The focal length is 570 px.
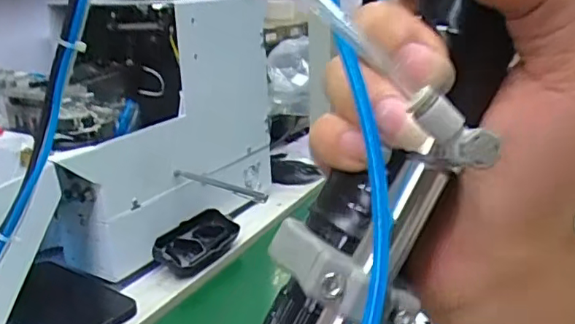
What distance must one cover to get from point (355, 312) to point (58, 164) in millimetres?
412

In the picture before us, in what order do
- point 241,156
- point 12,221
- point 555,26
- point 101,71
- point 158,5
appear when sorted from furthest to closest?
1. point 241,156
2. point 101,71
3. point 158,5
4. point 12,221
5. point 555,26

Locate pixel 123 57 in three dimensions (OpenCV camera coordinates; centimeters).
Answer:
(-18.7, -12.0, 64.7)

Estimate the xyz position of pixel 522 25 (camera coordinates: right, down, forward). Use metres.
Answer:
(0.063, -0.037, 0.151)

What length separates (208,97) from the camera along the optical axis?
662 mm

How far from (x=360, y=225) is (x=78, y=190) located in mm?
442

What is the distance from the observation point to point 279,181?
32.51 inches

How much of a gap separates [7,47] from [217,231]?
30.8 centimetres

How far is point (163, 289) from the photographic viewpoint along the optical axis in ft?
1.88

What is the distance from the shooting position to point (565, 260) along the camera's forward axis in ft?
0.57

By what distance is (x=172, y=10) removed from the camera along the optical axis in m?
0.59

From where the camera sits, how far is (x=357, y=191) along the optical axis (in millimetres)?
167

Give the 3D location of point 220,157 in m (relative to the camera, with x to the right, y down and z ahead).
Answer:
(-0.085, -0.005, 0.718)

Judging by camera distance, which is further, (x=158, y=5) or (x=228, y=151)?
(x=228, y=151)

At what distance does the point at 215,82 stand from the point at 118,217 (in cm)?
19.3

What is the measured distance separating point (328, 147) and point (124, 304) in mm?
436

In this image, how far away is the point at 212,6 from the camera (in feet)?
1.89

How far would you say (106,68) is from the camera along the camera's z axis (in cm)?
65.8

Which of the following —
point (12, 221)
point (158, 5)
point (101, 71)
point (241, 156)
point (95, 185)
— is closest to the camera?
point (12, 221)

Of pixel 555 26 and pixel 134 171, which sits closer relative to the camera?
pixel 555 26

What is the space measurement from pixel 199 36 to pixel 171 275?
253 mm

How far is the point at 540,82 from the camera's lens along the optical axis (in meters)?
0.15

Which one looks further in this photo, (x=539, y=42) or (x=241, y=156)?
(x=241, y=156)
